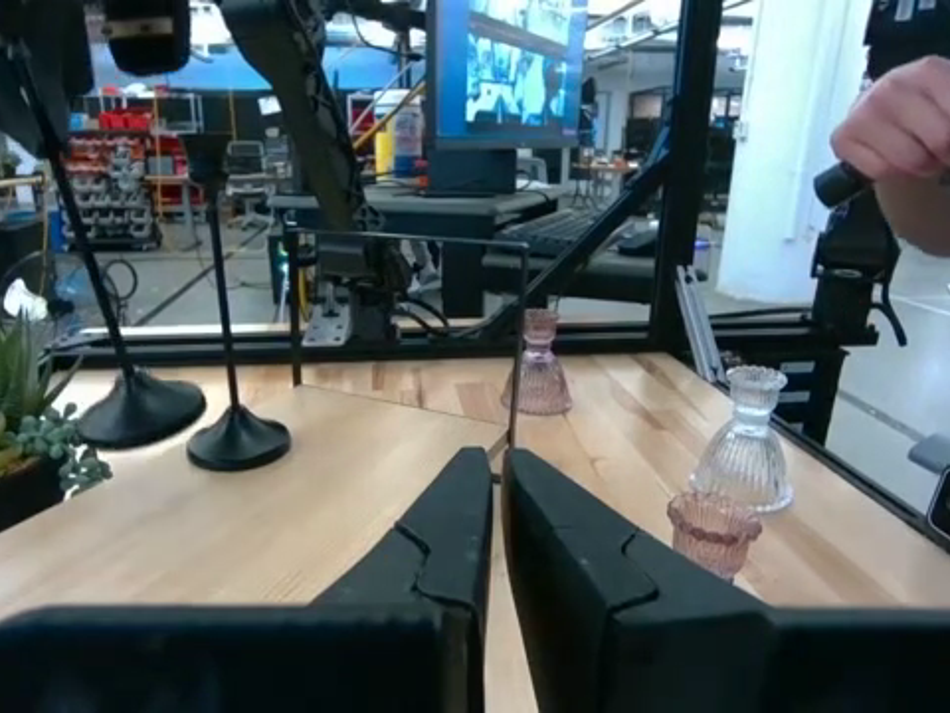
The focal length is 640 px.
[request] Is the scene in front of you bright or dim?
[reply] Bright
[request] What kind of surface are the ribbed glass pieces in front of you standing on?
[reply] A light wooden tabletop
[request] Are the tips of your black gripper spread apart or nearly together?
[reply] The tips of my gripper are nearly together.
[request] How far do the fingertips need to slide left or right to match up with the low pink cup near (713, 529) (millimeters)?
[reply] 121 millimeters to the right
